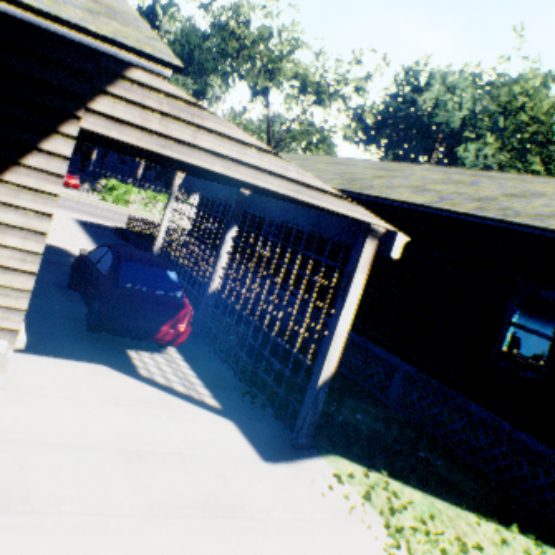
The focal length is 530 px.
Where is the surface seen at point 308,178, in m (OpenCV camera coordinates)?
(0.40, -1.39, 7.29)

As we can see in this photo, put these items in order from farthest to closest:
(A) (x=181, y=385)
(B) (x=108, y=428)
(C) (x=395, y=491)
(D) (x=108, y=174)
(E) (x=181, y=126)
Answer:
(D) (x=108, y=174) → (A) (x=181, y=385) → (C) (x=395, y=491) → (B) (x=108, y=428) → (E) (x=181, y=126)

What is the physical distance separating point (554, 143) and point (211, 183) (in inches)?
2292

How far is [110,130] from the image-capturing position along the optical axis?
19.2ft

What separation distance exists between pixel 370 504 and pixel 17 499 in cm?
471

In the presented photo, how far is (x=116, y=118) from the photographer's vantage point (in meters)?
5.85

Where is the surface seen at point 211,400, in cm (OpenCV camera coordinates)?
(-120, 208, 934)

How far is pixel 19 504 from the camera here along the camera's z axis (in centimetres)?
511

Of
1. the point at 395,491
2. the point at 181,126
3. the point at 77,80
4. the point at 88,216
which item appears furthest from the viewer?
the point at 88,216

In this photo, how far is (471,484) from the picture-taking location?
9854 millimetres

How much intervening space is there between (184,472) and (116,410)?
62.5 inches

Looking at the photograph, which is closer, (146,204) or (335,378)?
(335,378)

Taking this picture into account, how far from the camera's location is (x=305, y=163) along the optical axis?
21568mm

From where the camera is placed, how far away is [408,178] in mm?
16022

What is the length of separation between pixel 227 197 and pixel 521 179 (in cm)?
837

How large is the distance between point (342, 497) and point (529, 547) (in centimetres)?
285

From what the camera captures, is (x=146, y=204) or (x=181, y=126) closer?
(x=181, y=126)

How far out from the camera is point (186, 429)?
792 centimetres

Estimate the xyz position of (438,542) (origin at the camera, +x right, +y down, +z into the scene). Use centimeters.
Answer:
(202, 338, 747)

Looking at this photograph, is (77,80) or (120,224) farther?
(120,224)

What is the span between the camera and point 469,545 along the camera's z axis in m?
7.71

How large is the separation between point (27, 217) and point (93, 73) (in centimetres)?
179

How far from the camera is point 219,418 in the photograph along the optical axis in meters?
8.73
